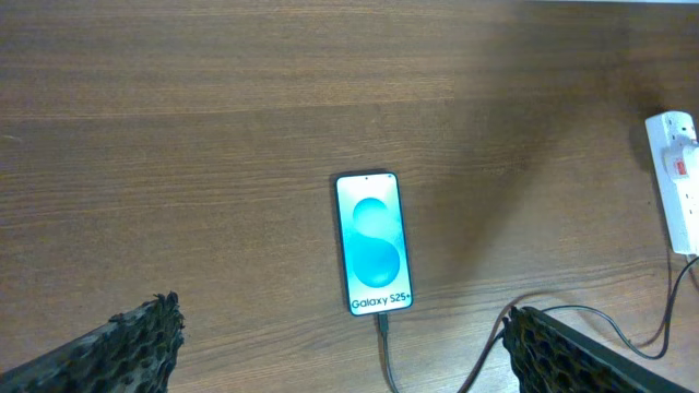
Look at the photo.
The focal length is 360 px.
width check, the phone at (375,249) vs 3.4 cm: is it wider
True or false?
True
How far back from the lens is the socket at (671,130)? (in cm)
Looks like 51.0 cm.
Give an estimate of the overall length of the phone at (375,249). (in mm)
Approximately 157 mm.
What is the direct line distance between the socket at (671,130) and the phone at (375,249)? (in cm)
47.7 cm or so.
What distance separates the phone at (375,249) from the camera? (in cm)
It's about 40.7 cm away.
